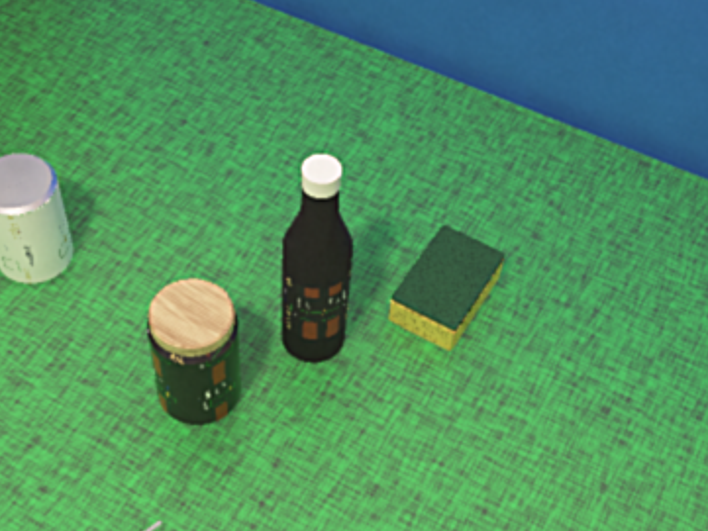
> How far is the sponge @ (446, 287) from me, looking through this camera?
104.1 centimeters.
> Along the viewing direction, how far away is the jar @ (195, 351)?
88.6 centimeters.
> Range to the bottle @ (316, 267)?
91.5 centimeters.
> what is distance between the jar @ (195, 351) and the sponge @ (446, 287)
26.8 centimeters.
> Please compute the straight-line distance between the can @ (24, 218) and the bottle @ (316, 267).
27.5 centimeters.
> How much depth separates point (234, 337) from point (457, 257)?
15.2 centimeters.
